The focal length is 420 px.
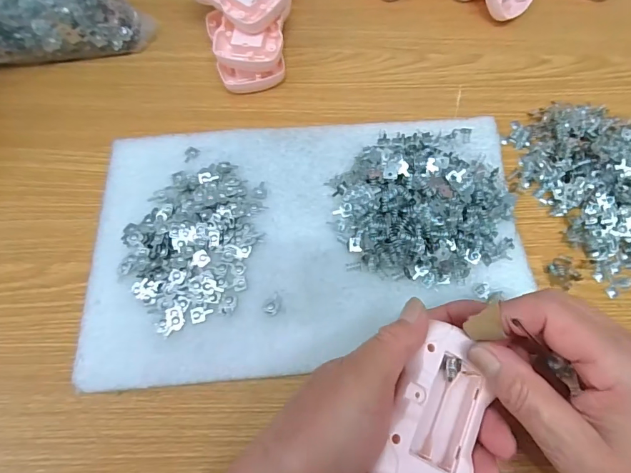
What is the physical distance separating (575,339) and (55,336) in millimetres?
313

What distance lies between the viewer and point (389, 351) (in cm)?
20.4

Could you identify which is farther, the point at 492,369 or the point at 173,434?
the point at 173,434

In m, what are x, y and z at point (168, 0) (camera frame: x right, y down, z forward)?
(-0.143, -0.233, 0.426)

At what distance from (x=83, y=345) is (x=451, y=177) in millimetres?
272

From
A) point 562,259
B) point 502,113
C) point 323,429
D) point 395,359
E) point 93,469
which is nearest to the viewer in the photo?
point 323,429

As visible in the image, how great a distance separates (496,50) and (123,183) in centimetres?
34.5

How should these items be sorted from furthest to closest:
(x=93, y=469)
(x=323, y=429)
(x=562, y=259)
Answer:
(x=562, y=259)
(x=93, y=469)
(x=323, y=429)

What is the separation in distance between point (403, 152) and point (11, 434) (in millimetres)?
314

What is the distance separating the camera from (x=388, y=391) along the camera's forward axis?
197 millimetres

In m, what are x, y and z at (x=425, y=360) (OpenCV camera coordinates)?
(0.058, 0.065, 0.218)

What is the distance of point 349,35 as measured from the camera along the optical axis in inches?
15.41

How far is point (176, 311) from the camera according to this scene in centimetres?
29.2

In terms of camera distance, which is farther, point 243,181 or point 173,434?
point 243,181

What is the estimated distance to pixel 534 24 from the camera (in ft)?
1.27

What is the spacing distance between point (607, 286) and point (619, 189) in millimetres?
75

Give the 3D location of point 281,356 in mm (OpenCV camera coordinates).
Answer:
(-20, 77, 276)

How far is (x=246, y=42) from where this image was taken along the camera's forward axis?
1.151ft

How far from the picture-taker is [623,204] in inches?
11.70

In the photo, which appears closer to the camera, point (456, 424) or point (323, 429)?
point (323, 429)

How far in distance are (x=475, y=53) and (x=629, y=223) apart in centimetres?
20.1

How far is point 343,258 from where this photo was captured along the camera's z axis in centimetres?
29.7

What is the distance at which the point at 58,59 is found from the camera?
1.268 ft
